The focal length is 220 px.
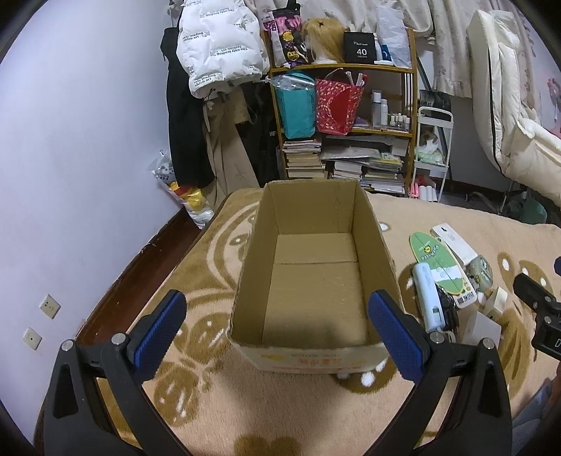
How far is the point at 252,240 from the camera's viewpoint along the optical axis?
0.25 m

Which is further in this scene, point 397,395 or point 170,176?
point 170,176

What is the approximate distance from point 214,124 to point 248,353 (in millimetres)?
993

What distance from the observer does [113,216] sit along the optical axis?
83.0 centimetres

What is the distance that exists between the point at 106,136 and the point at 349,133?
1193 mm

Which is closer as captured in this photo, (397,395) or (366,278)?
(397,395)

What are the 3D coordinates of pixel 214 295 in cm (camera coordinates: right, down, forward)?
(-10.7, 11.3, 33.9)

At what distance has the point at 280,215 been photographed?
14.42 inches

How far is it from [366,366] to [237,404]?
156mm

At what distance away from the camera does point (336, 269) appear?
32.3 cm

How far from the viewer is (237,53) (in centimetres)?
58.0

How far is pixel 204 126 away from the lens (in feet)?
2.93

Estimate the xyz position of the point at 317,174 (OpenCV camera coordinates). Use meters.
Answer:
(0.212, -0.286, 1.122)

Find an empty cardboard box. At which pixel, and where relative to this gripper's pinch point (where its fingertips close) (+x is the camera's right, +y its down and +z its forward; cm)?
(309, 277), offset (4.7, 4.0, 19.0)

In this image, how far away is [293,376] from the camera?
0.21 metres

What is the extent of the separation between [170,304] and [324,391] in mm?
216

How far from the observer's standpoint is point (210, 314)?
309mm

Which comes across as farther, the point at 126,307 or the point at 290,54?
the point at 126,307
